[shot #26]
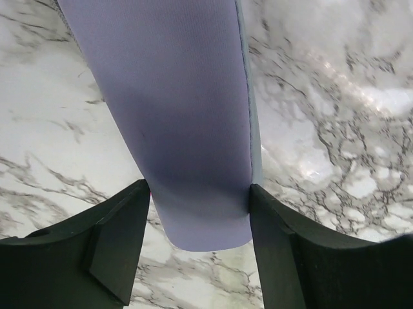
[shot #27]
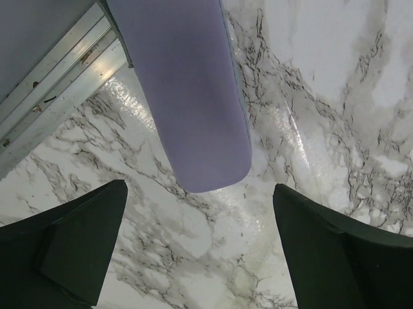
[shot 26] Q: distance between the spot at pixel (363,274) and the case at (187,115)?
about 0.091 m
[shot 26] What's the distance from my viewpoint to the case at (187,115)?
about 0.117 m
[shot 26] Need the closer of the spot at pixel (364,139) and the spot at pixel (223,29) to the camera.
the spot at pixel (223,29)
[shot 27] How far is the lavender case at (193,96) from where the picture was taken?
about 0.176 m
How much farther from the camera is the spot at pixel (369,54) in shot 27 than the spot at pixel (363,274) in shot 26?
0.170 m
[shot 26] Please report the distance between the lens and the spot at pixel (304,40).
about 0.140 m
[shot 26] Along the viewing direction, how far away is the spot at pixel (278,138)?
about 0.175 m
